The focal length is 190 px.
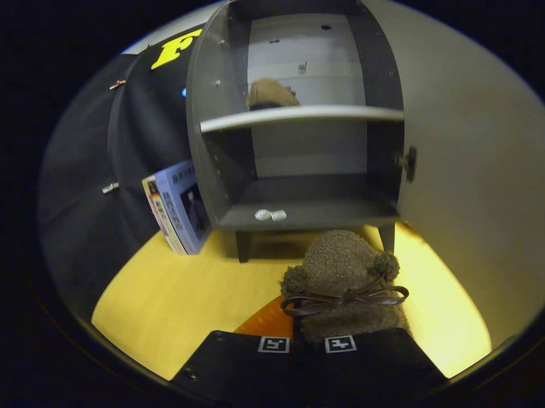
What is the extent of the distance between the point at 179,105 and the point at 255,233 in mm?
689

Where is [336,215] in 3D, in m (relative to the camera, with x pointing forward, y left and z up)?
(0.299, -0.107, -0.021)

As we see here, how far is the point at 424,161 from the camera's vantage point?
0.18m

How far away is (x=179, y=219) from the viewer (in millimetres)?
412

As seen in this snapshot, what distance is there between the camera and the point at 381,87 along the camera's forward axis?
27.4 centimetres

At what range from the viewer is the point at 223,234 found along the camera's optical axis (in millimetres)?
515

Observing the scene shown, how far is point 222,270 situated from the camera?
0.38 meters

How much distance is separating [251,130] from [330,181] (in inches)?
11.65

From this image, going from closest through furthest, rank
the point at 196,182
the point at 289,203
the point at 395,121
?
the point at 395,121
the point at 289,203
the point at 196,182

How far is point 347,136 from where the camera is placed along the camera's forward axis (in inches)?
19.02

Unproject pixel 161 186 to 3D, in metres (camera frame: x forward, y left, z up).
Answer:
(0.370, 0.256, 0.048)

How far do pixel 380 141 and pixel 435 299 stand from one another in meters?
0.40

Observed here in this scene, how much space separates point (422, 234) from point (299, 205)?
0.23 m

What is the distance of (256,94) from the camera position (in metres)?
0.27

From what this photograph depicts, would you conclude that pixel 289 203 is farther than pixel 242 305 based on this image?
Yes

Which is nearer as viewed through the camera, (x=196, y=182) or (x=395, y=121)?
(x=395, y=121)

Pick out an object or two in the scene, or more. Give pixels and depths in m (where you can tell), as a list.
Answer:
- open shoe cabinet (293, 164): 0.558 m
- brown fuzzy shoe (342, 272)

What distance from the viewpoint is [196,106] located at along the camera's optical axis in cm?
25.4
